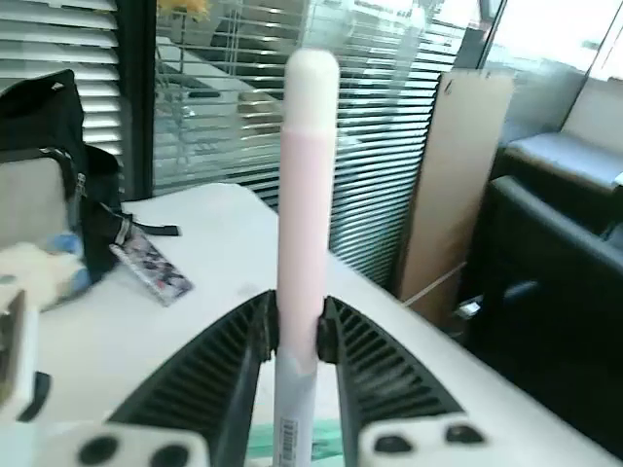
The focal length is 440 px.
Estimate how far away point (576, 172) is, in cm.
149.4
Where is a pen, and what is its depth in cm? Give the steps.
Location: (304, 175)
Opposite edges: (277, 257), (326, 259)
Size in pixels = √((326 − 277)² + (259 − 257)²) = 49 px
Real size ≈ 1.3 cm
Depth = focal length × real size ÷ size in pixels = 440 × 1.3 ÷ 49 = 11.7 cm
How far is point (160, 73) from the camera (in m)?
0.720
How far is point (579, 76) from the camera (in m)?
1.875
